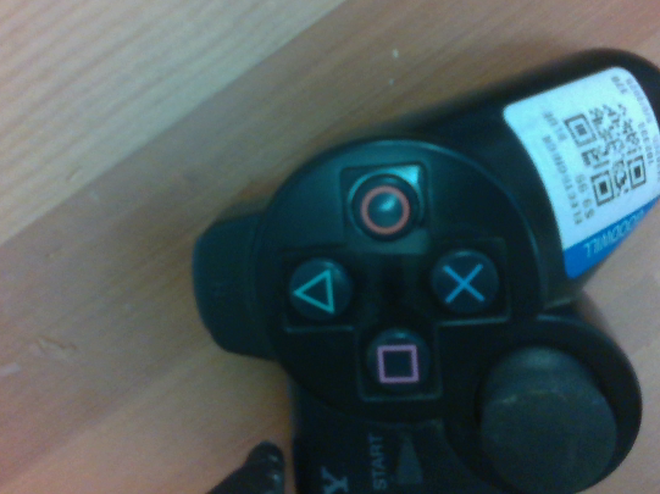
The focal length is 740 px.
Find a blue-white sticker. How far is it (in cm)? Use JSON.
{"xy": [588, 133], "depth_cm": 11.3}
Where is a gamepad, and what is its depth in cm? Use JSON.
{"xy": [412, 271], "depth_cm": 10.7}
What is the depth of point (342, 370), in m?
0.110
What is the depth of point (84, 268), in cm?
14.6
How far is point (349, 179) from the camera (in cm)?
10.7
